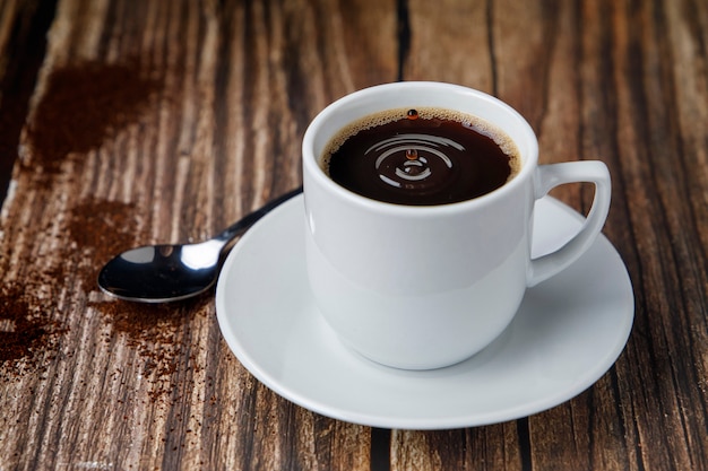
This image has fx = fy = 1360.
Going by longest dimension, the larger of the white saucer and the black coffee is the white saucer.
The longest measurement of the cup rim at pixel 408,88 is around 7.6 cm.
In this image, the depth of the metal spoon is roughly 51.6 cm.
